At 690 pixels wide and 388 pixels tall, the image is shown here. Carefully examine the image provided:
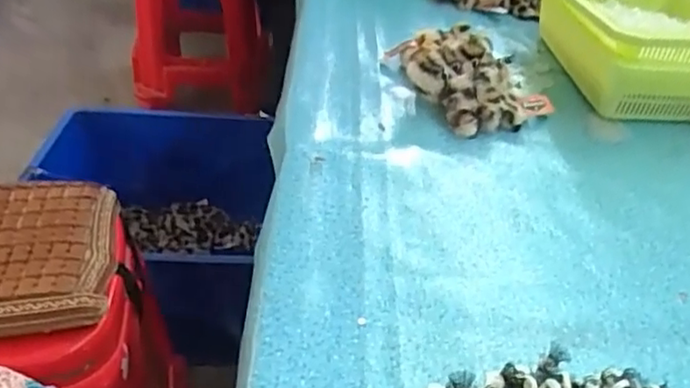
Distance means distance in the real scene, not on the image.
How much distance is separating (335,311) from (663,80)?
0.39 metres

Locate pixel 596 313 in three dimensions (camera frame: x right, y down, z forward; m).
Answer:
(0.174, 0.082, 0.426)

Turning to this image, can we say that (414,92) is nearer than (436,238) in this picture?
No

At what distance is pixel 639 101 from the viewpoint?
1.957 ft

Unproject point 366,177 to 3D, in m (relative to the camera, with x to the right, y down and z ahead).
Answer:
(0.018, -0.014, 0.531)

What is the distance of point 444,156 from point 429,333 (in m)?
0.21

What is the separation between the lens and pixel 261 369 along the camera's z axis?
38.1cm

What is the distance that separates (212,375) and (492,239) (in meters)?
0.97

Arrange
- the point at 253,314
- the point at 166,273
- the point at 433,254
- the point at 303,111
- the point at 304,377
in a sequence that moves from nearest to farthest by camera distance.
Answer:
the point at 304,377 < the point at 253,314 < the point at 433,254 < the point at 303,111 < the point at 166,273

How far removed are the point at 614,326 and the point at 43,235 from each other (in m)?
0.64

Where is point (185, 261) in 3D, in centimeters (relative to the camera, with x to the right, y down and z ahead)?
(-26.5, 11.3, 110.2)

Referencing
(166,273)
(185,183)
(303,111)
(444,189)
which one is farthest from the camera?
(185,183)

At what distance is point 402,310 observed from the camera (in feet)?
1.39

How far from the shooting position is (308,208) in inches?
19.41

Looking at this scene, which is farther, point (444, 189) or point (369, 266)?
point (444, 189)

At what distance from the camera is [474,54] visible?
0.61 metres

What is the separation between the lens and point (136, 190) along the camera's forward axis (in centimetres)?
170.6

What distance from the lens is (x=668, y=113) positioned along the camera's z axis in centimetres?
60.8

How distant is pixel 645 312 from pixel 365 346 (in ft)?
0.66

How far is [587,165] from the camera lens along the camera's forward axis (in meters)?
0.57

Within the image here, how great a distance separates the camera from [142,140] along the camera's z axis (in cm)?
152.5

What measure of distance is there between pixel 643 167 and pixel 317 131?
30.3 cm

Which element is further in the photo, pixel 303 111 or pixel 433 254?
pixel 303 111
